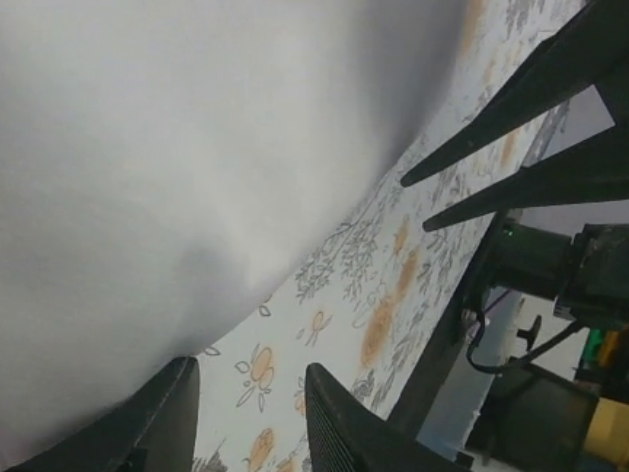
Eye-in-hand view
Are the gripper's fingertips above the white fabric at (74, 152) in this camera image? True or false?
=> False.
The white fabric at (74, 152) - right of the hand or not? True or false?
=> False.
